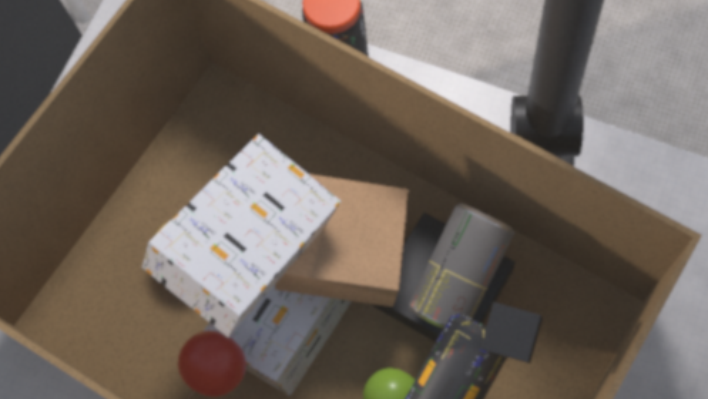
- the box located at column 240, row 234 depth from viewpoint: 90.7 cm
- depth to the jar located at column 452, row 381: 92.5 cm
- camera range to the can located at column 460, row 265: 97.9 cm
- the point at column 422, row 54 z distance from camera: 217.6 cm
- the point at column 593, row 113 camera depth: 209.6 cm
